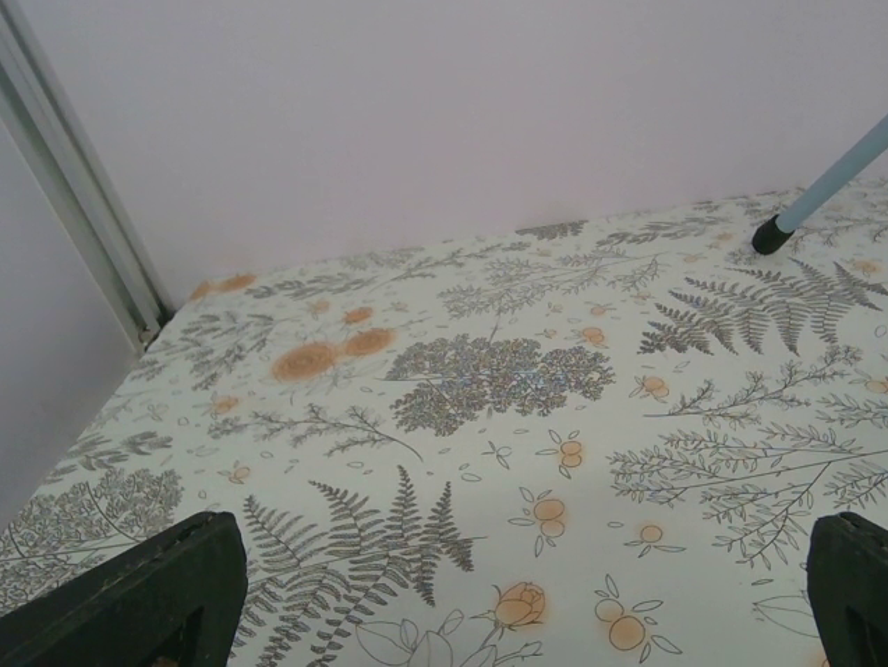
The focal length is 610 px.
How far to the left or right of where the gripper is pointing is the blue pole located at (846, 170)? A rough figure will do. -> Should be 179 mm to the right.
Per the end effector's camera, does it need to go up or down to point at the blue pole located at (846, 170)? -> In the picture, up.
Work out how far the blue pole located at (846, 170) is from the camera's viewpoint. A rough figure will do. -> Estimated at 334 mm.
